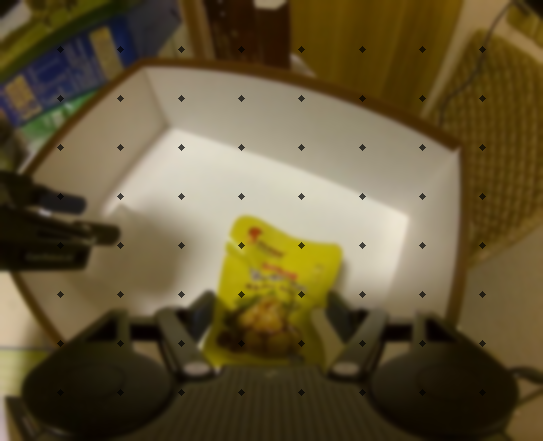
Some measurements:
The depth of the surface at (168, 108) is 27.2 cm.
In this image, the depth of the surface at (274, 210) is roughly 25.1 cm.
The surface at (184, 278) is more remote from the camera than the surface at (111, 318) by 15.0 cm.
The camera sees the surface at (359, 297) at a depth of 21.1 cm.
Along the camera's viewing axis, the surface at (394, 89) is 55.5 cm out.
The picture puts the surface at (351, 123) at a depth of 18.6 cm.
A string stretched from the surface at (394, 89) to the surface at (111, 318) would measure 75.9 cm.
